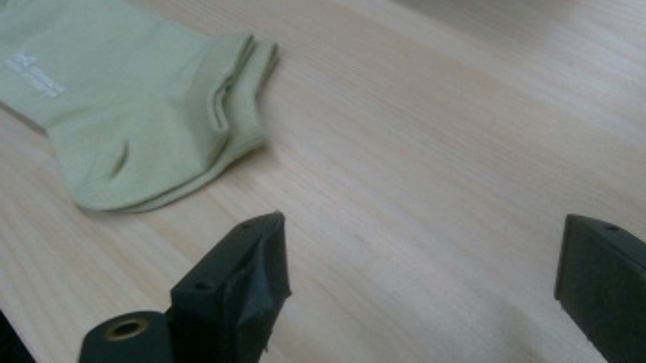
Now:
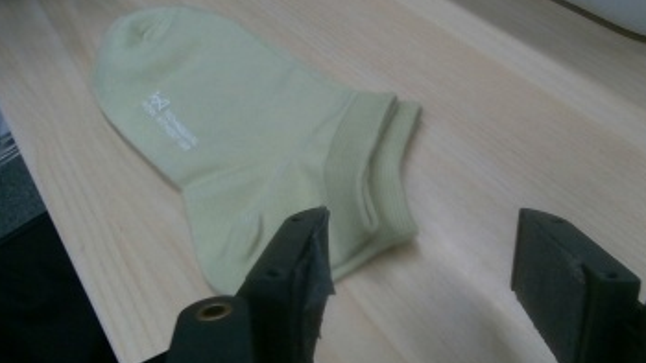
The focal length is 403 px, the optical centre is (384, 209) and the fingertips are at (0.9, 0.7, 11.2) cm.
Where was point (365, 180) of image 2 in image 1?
[219, 97]
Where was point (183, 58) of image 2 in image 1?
[49, 20]
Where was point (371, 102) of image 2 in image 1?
[230, 41]
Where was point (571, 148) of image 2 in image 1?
[408, 67]
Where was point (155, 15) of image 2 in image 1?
out of view
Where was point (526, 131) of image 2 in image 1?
[371, 58]
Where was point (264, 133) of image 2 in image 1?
[131, 76]
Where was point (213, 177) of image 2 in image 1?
[79, 117]
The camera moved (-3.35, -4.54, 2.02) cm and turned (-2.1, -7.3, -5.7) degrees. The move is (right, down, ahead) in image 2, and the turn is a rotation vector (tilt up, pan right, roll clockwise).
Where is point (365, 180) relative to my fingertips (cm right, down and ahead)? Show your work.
Match in image 1: (219, 97)
Lens distortion: small
With the camera's turn undone = (219, 97) rotated by (2.1, 7.3, 5.7) degrees = (287, 73)
Shift in y = 73 - 180 = -107 px
Pixels from centre = 73 - 209 = -136 px
Depth = (focal length × move down - pixels from centre × move ahead) / shift = (403 × (-4.54) - (-136) × 2.02) / (-107) = (-1829.62 - (-274.72)) / (-107) = -1554.9 / (-107) = 14.5 cm
Right of the camera = (x - centre x) × depth / focal length = (365 - 384) × 14.5 / 403 = -0.7 cm
Down from the camera = (y - centre y) × depth / focal length = (180 - 209) × 14.5 / 403 = -1.0 cm
From the fingertips = (right, down, depth) - fingertips = (-0.7, -1.0, 14.5) - (0.9, 0.7, 11.2) = (-1.6, -1.7, 3.3) cm
Would the fingertips close on that exact spot? no
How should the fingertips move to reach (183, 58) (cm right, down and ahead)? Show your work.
Match in image 1: (49, 20)
Lens distortion: small
With the camera's turn undone = (49, 20) rotated by (2.1, 7.3, 5.7) degrees = (142, -9)
Shift in y = -9 - 58 = -67 px
Pixels from centre = -9 - 209 = -218 px
Depth = (focal length × move down - pixels from centre × move ahead) / shift = (403 × (-4.54) - (-218) × 2.02) / (-67) = (-1829.62 - (-440.36)) / (-67) = -1389.26 / (-67) = 20.7 cm
Right of the camera ≈ -10.4 cm
Down from the camera ≈ -7.9 cm
From the fingertips = (right, down, depth) - fingertips = (-10.4, -7.9, 20.7) - (0.9, 0.7, 11.2) = (-11.3, -8.6, 9.5) cm
Would the fingertips close on that exact spot? no
